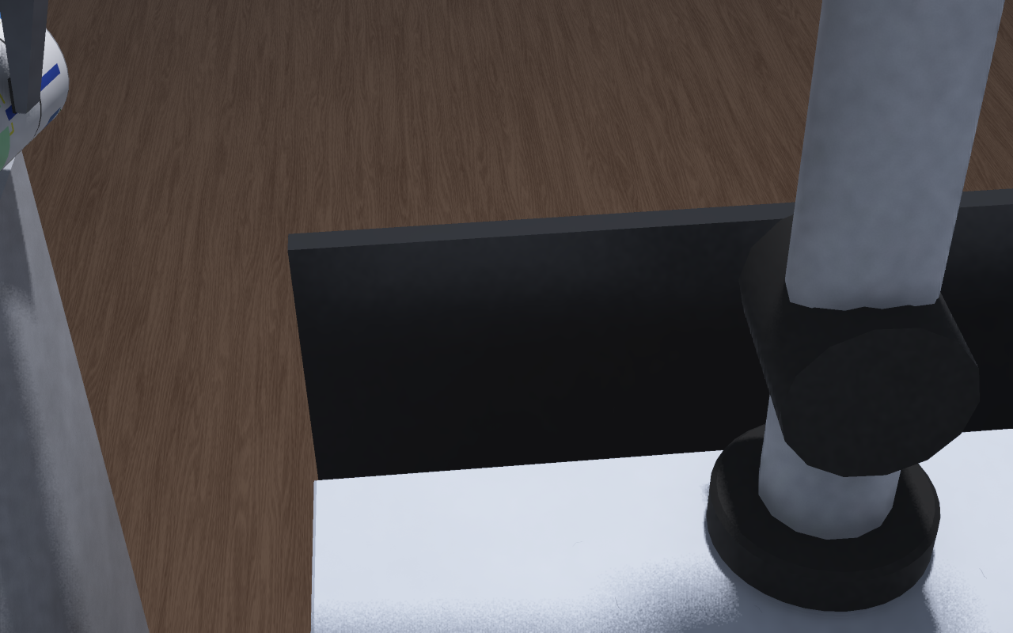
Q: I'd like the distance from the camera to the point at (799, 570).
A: 828 millimeters or so.
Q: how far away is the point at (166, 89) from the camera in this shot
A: Maybe 2878 millimeters.
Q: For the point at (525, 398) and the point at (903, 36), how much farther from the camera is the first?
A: About 438 millimeters.
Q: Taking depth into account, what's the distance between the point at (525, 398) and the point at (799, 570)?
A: Somewhere around 309 millimeters.
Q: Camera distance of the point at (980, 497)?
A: It's about 919 millimeters away.
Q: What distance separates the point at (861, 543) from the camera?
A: The camera is 842 millimeters from the point at (861, 543).
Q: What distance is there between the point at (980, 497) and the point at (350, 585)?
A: Roughly 417 millimeters.
